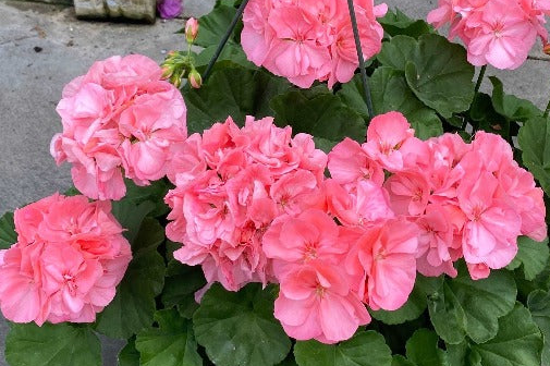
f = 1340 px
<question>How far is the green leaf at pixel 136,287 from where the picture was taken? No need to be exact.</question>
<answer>About 96 cm.</answer>
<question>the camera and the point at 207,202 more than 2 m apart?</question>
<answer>Nope</answer>
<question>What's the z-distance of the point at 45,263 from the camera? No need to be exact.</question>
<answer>The camera is 86 cm from the point at 45,263.</answer>
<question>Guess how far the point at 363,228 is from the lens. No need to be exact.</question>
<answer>The depth is 83 cm.</answer>
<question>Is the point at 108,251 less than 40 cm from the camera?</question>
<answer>Nope</answer>
